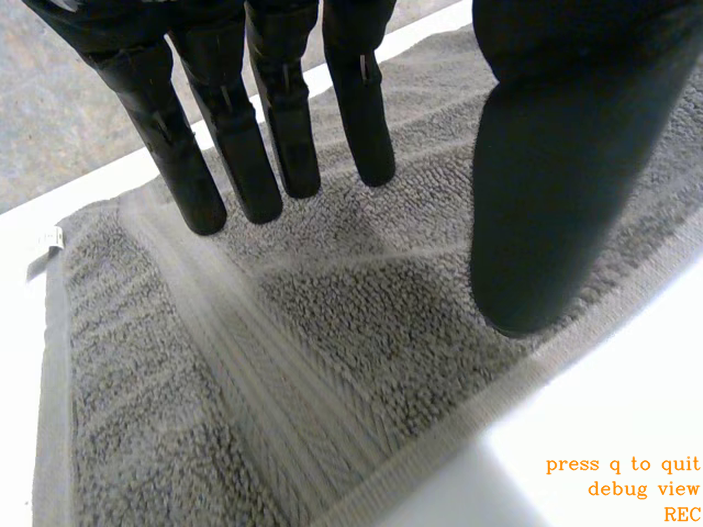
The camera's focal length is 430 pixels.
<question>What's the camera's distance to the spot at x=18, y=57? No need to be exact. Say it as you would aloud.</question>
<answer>Fifty-one centimetres.</answer>
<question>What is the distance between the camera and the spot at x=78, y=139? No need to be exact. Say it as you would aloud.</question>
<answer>Fifty-seven centimetres.</answer>
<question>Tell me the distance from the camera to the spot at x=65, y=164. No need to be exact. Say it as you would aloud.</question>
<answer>Fifty-seven centimetres.</answer>
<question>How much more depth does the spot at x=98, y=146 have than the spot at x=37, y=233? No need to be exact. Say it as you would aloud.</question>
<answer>Ten centimetres.</answer>
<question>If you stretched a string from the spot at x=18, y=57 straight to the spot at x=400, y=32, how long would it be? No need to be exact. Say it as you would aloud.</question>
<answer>Fifty-two centimetres.</answer>
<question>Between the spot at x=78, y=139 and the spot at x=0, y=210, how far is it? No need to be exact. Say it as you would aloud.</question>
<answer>Fourteen centimetres.</answer>
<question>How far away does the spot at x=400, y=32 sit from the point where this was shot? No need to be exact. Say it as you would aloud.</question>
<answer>Sixty-eight centimetres.</answer>
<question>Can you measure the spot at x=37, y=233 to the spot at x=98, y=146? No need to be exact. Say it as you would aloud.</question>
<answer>Sixteen centimetres.</answer>
